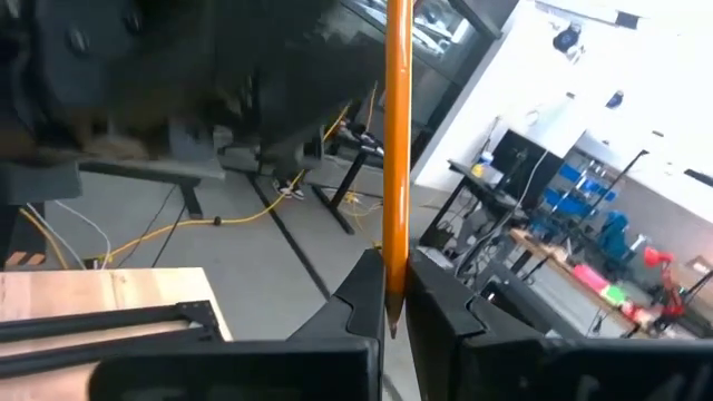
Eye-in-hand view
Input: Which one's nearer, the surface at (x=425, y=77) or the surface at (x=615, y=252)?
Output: the surface at (x=615, y=252)
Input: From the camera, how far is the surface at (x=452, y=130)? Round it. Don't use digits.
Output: five hundred fourteen centimetres
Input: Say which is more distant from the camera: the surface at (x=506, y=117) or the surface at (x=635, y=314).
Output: the surface at (x=506, y=117)
